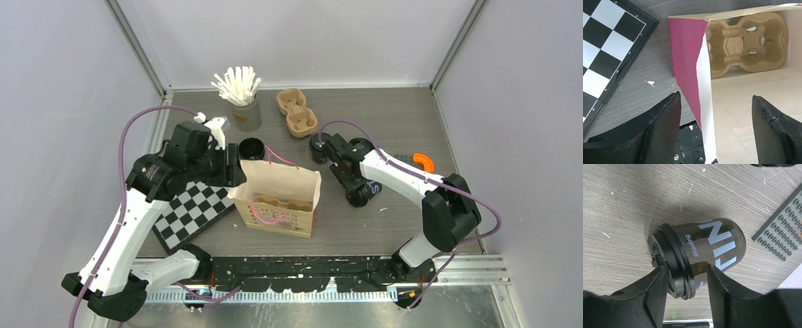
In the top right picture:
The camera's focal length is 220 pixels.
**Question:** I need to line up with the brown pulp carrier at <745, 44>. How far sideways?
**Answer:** Right by 2.0 inches

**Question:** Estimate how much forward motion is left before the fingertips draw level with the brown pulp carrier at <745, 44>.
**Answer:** 8.6 inches

